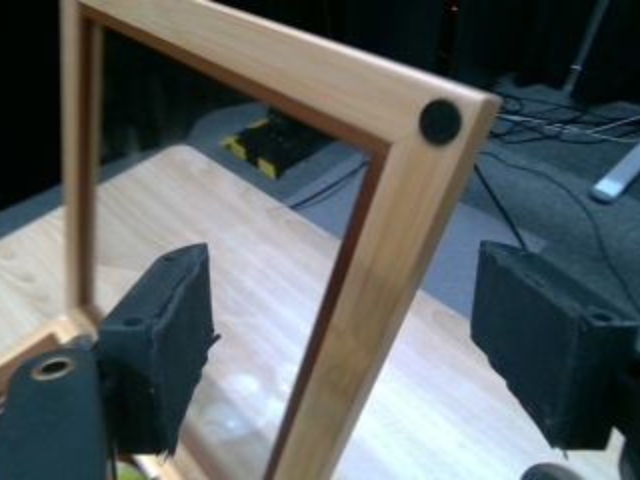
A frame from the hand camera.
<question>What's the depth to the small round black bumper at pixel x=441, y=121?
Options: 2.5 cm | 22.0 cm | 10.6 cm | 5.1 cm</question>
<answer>10.6 cm</answer>
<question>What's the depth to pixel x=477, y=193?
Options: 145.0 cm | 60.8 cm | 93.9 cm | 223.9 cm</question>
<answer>145.0 cm</answer>
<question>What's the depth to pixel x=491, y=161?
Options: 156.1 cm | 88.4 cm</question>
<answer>156.1 cm</answer>
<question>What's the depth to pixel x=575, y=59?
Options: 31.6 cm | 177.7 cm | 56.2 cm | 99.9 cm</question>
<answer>177.7 cm</answer>
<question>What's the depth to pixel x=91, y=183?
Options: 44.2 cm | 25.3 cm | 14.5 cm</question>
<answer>25.3 cm</answer>
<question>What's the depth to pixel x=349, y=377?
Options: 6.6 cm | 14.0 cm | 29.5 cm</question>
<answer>14.0 cm</answer>
